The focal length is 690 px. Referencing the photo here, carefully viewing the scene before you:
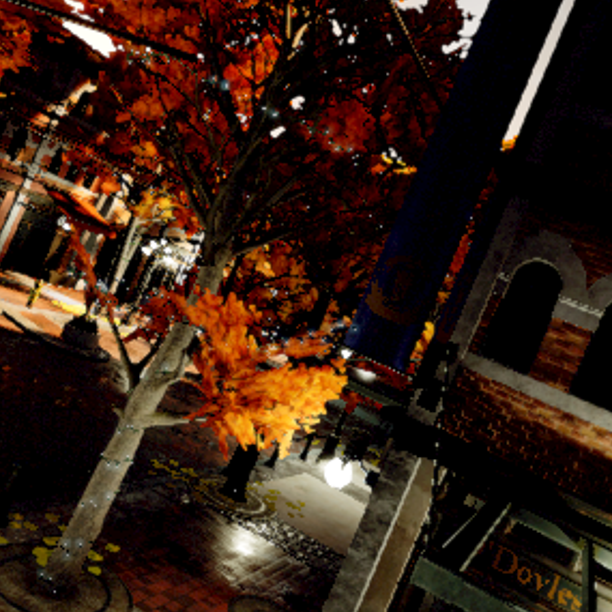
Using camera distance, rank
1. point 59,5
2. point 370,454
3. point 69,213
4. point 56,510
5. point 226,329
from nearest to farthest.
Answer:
point 59,5
point 226,329
point 56,510
point 370,454
point 69,213

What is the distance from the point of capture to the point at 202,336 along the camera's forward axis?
6.94 meters

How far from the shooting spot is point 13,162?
26.9 meters

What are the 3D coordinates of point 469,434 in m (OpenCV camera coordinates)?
(1.69, 1.30, 6.87)

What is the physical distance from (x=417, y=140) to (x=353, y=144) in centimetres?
115

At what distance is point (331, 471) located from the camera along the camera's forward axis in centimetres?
722

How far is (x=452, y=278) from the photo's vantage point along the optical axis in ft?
67.2

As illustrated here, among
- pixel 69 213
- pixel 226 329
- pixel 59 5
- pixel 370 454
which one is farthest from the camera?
pixel 69 213

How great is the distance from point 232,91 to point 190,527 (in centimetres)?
1617

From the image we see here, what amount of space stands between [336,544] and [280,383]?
739cm

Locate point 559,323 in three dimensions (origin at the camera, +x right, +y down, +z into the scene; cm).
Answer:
(257, 16, 665)

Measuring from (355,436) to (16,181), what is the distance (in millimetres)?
16733

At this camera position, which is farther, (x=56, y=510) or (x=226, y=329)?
(x=56, y=510)

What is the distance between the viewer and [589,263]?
6.61m

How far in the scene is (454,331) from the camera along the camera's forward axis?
22.7 ft

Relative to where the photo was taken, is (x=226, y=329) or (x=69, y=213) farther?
(x=69, y=213)

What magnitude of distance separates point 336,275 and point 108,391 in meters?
8.03

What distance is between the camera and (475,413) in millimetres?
6870

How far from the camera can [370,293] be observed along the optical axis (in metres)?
7.47

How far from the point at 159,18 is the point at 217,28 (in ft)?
4.77

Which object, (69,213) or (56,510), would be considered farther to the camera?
(69,213)

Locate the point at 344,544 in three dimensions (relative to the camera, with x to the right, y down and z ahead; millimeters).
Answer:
(823, 4547, 13282)

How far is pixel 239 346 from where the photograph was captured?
6.35 m
